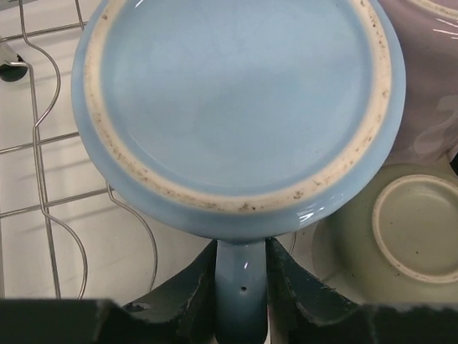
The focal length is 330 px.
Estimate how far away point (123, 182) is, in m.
0.087
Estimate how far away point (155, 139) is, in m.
0.090
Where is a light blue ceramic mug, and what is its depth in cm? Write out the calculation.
Location: (238, 117)
Edge pixels: (104, 177), (372, 177)
Size in the image = 372 - 104 = 268 px
Physical size ≈ 7.3 cm
Depth = focal length · physical size / size in the image = 330 · 7.3 / 268 = 9.0 cm
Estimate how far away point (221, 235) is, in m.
0.085
